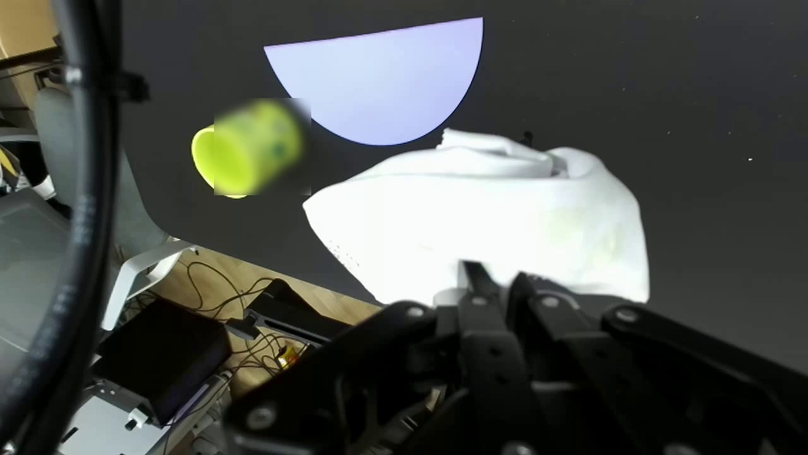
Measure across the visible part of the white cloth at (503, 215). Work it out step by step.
Real span ≈ 12.8 cm
Edges: (308, 217), (639, 215)
Span in pixels = sqrt((639 - 308)^2 + (217 - 215)^2) = 331 px
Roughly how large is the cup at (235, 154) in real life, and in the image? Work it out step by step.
Real span ≈ 13.2 cm
Edges: (203, 177), (293, 115)
Span in pixels = sqrt((293 - 203)^2 + (177 - 115)^2) = 109 px
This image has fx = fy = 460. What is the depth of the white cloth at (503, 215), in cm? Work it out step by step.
Distance from the camera = focal length * real span / span in pixels = 460 * 12.8 / 331 = 17.8 cm
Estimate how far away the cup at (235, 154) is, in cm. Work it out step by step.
Distance from the camera = focal length * real span / span in pixels = 460 * 13.2 / 109 = 55.7 cm
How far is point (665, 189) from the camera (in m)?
0.446
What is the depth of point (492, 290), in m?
0.139
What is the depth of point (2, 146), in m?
1.477
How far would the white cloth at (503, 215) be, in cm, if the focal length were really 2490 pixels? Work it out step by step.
Distance from the camera = focal length * real span / span in pixels = 2490 * 12.8 / 331 = 96.3 cm
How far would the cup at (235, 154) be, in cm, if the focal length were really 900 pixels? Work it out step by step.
Distance from the camera = focal length * real span / span in pixels = 900 * 13.2 / 109 = 109.0 cm
